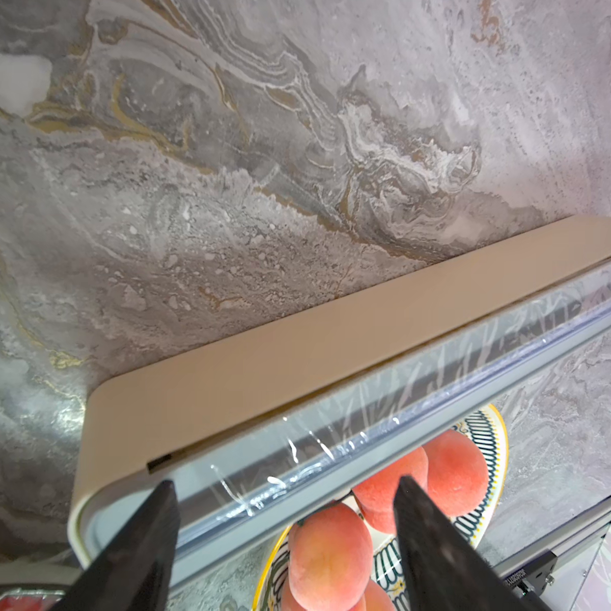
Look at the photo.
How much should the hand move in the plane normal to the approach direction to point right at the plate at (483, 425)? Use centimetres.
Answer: 13.7 right, then 9.5 down
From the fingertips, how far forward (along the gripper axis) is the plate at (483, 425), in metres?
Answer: 0.116
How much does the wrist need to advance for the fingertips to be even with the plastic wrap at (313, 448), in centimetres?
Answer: 2.3
